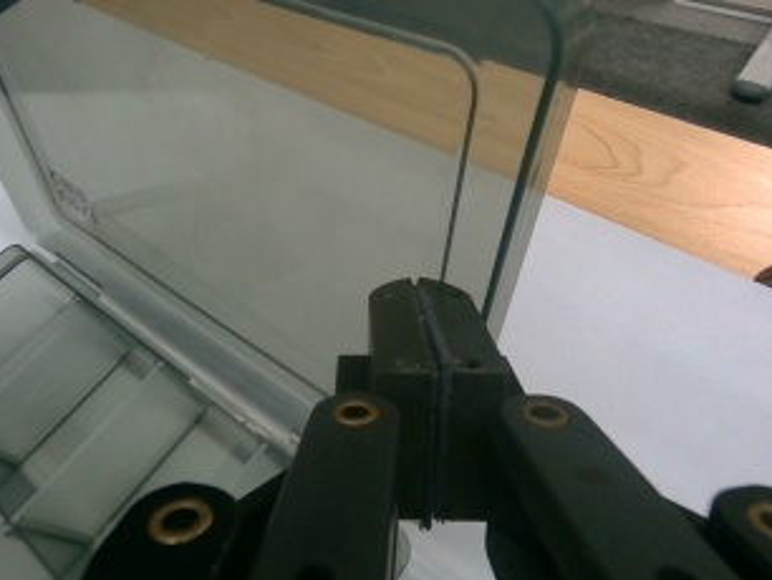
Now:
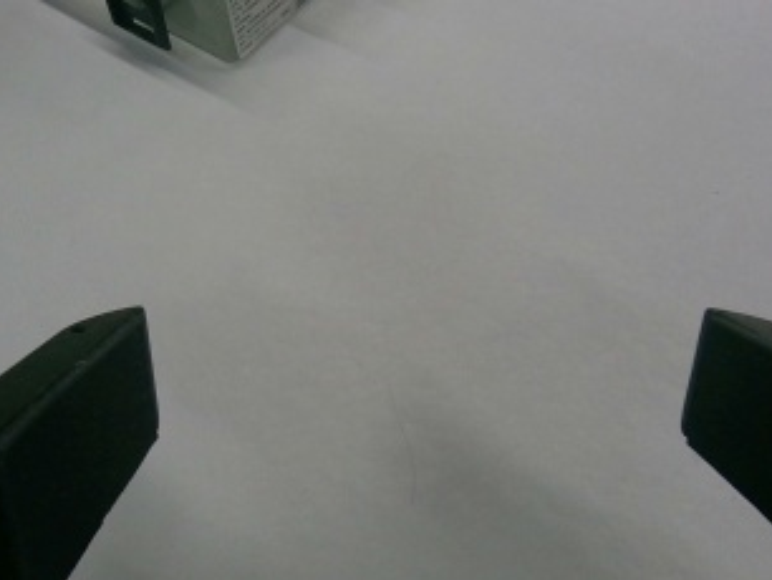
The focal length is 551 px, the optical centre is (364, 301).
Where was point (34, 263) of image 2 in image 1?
out of view
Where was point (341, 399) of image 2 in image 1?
out of view
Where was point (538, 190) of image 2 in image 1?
out of view
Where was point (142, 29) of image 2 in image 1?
out of view
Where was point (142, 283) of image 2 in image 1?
out of view
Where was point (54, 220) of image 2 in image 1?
out of view
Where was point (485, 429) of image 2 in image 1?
out of view
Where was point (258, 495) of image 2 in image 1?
out of view
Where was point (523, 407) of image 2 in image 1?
out of view
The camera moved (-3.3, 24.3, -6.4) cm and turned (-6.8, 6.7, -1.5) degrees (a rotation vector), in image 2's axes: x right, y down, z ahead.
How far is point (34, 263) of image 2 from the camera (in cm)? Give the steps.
In image 1: out of view, so can't triangulate
Depth by eye ~ 17.5 cm
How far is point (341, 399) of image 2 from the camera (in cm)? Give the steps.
In image 1: out of view, so can't triangulate
Depth by eye ~ 15.4 cm
